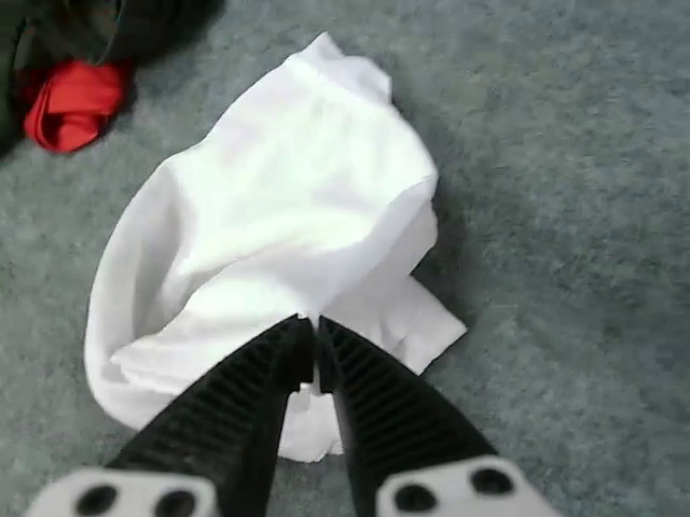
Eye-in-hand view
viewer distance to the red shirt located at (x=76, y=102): 28.3 cm
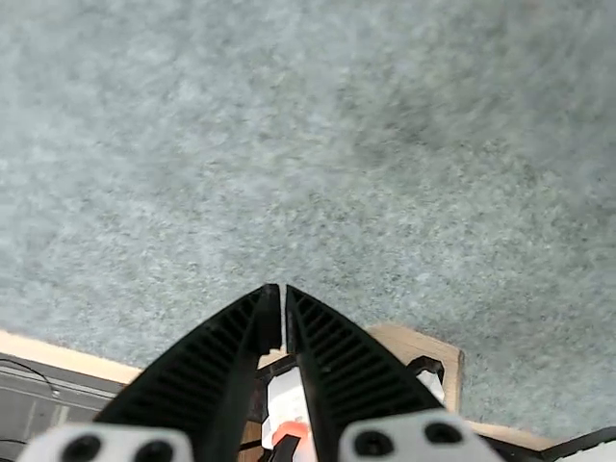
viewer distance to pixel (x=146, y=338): 22.8 cm
